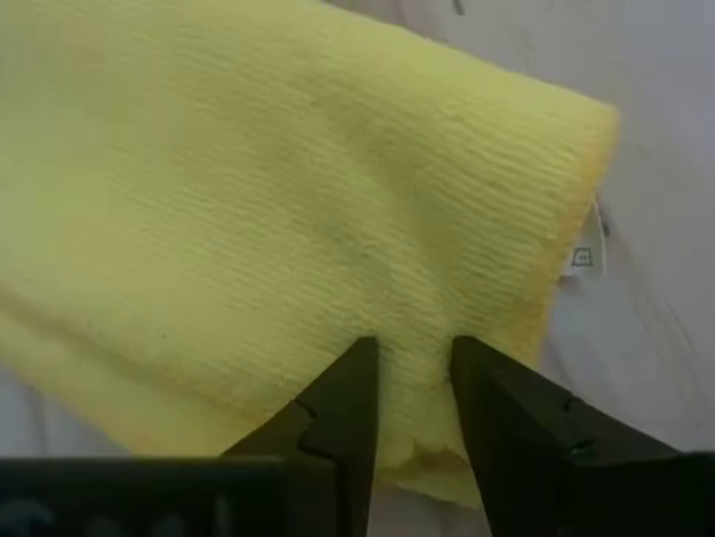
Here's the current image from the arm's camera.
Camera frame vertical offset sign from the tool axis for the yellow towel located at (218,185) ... up
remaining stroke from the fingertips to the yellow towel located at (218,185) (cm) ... 1.8
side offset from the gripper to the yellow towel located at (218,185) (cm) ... left: 4.6
